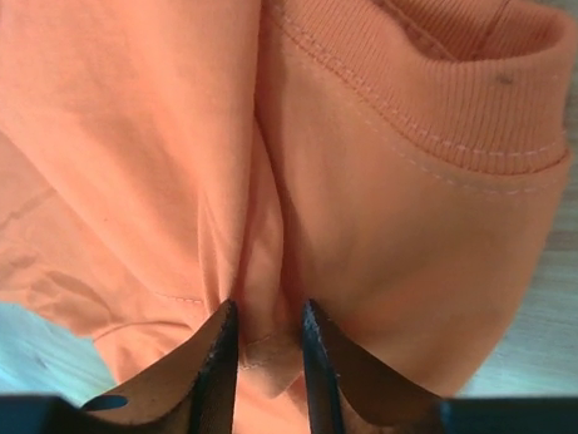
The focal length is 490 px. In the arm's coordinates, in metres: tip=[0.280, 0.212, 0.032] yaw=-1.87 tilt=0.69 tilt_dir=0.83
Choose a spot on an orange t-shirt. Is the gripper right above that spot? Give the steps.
Orange t-shirt: pixel (131, 138)
Going straight down, the gripper lands at: (270, 315)
Error right in the picture: about -0.058 m
Error up in the picture: about 0.043 m
Picture right, in the arm's axes = (cos(yaw), sin(yaw)) = (cos(-1.87), sin(-1.87)) = (-0.295, -0.956)
Picture up, in the arm's axes = (-sin(yaw), cos(yaw)) = (0.956, -0.295)
Move = error right * picture right + error up * picture up = -0.058 * (-0.295, -0.956) + 0.043 * (0.956, -0.295) = (0.058, 0.043) m
Target = tip + move = (0.280, 0.212) + (0.058, 0.043) = (0.338, 0.255) m
Distance to move = sqrt(0.058^2 + 0.043^2) = 0.072 m
Lined up (within 0.02 m)? 0.072 >= 0.02, so no
